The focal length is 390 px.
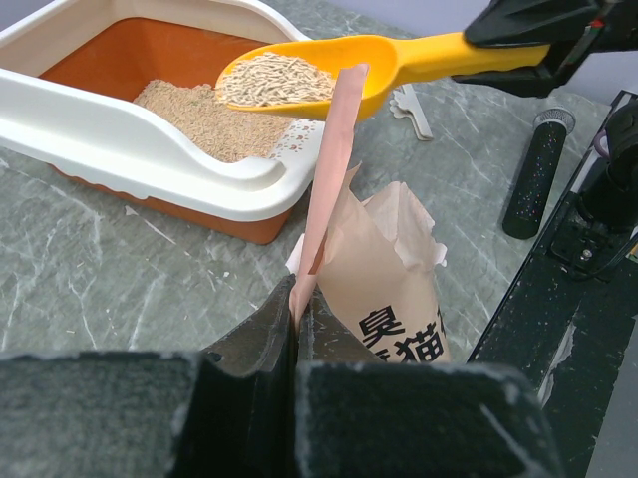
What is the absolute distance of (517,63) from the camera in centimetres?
26.9

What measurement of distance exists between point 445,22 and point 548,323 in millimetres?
589

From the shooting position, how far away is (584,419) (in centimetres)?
34.4

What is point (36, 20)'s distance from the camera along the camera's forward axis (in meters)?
0.43

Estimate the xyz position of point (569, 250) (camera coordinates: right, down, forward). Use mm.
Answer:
(287, 10, 440)

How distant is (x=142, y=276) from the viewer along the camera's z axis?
434 millimetres

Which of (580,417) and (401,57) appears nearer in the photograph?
(401,57)

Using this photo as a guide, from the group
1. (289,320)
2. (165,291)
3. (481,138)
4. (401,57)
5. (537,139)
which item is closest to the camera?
(289,320)

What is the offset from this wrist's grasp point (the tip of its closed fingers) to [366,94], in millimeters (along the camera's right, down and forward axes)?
(37, -112, 100)

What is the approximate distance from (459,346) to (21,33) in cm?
57.5

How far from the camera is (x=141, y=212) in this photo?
1.598 ft

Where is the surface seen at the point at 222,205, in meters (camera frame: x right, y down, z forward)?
(-0.084, -0.032, 0.347)

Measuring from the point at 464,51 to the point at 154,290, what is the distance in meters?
0.37

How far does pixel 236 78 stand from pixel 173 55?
1.342 ft

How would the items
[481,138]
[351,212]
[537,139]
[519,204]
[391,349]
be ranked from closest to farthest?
[351,212]
[391,349]
[519,204]
[537,139]
[481,138]

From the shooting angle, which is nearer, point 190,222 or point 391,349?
point 391,349

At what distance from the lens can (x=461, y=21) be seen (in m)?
0.70

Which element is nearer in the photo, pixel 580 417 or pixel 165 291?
pixel 580 417

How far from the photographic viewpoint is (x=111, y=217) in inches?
18.96

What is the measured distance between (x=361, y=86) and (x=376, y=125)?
49.4cm

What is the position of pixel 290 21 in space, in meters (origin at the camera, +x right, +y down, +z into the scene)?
(-0.054, -0.435, 0.765)

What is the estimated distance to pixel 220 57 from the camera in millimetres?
549

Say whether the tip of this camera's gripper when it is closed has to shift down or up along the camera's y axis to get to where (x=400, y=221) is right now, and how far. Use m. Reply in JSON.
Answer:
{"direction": "up", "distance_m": 0.029}

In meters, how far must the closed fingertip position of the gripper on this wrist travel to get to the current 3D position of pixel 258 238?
0.30

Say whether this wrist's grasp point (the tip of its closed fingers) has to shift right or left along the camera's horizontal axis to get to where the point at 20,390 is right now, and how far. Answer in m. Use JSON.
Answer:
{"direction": "left", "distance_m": 0.019}

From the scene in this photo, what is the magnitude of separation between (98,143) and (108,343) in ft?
0.65

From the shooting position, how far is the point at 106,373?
3.3 cm
